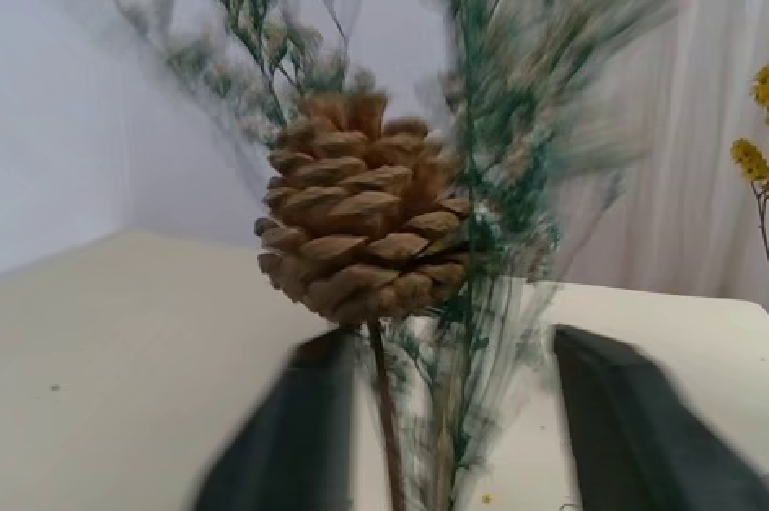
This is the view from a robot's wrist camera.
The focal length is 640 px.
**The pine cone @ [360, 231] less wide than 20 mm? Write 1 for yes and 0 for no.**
0

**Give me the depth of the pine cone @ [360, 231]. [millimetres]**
109 mm

